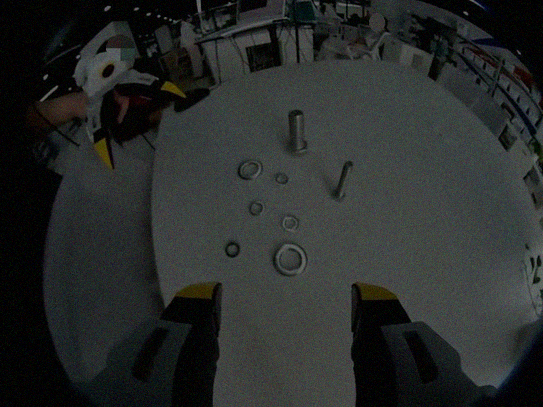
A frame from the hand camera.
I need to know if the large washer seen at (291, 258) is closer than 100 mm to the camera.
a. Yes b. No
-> b.
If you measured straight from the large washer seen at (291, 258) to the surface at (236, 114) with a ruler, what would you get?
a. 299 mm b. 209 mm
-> a.
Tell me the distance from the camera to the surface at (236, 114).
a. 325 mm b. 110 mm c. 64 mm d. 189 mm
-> a.
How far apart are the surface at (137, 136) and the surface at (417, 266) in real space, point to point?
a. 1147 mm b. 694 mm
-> a.
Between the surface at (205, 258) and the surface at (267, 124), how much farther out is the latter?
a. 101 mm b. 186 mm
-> a.
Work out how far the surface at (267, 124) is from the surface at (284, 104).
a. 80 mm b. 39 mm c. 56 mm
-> a.
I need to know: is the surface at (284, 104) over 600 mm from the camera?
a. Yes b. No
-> b.
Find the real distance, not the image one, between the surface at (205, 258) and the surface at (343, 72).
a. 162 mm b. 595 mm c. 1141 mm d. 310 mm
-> b.
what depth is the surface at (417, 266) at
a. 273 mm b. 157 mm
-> b.
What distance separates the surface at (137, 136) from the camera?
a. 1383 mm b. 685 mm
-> b.
